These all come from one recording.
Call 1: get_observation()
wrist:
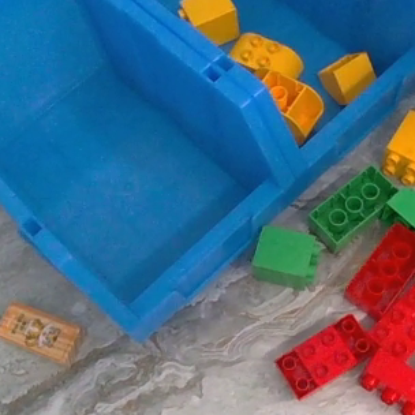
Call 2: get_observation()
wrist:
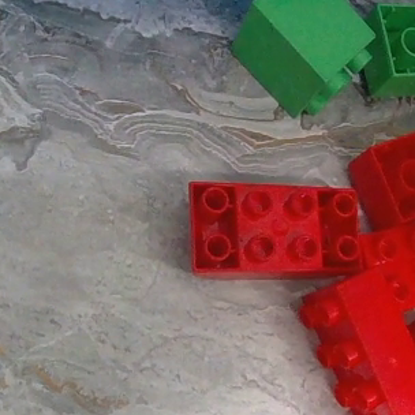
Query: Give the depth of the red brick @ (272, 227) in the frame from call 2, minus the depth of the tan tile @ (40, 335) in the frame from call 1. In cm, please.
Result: -19.7 centimetres
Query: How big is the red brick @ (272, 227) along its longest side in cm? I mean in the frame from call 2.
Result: 6.3 centimetres
